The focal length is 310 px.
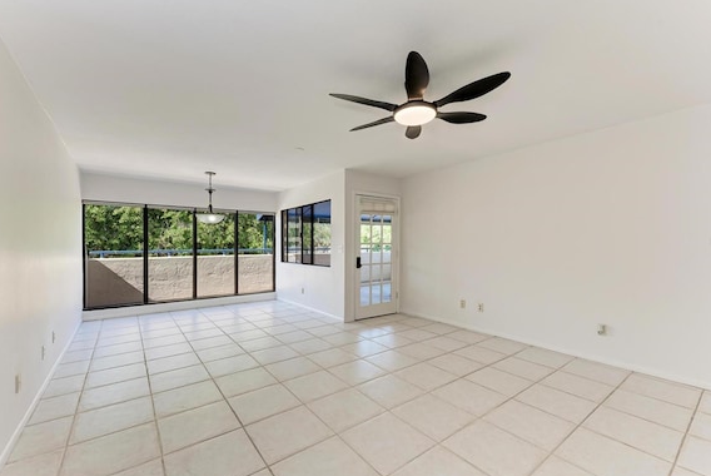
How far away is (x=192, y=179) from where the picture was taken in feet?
18.8

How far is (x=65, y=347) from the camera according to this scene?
3705 mm

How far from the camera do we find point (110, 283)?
19.0 ft

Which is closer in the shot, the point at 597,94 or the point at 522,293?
the point at 597,94

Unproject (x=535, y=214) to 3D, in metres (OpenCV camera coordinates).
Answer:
(2.24, -0.29, 3.87)

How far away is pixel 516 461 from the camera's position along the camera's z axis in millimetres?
1825

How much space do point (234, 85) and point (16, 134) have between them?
1.51 m

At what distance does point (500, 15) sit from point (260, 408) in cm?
304

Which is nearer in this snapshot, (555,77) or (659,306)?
(555,77)

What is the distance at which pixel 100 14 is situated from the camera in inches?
64.6

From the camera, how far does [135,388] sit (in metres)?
2.74

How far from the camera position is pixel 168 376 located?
3.00m

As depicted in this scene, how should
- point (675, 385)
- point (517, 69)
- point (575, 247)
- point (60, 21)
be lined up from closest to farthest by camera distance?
1. point (60, 21)
2. point (517, 69)
3. point (675, 385)
4. point (575, 247)

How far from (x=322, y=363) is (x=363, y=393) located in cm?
78

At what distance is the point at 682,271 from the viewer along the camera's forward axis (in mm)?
2873

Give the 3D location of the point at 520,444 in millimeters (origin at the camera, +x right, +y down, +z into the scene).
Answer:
(1059, 1327, 1980)

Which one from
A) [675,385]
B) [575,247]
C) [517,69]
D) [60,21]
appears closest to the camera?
[60,21]

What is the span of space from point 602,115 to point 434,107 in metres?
2.07

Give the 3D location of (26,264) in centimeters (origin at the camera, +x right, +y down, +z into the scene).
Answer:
(-253, 21, 237)

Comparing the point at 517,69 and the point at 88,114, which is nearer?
the point at 517,69

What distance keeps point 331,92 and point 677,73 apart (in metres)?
2.54

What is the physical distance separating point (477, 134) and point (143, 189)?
5.69m

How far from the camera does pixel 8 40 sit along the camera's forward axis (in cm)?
185
